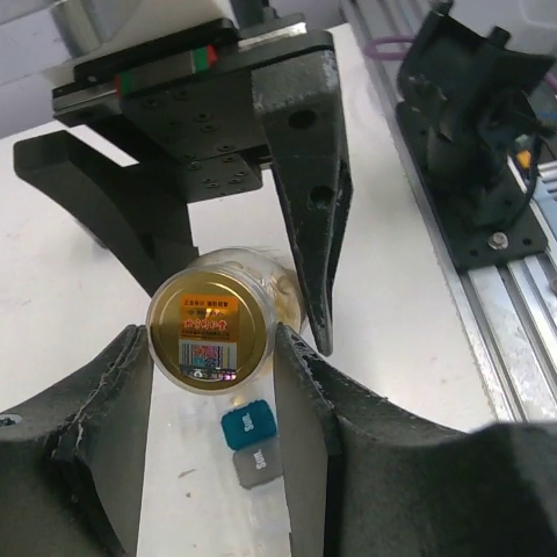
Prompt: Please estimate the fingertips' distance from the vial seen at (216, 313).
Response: Approx. 0.016 m

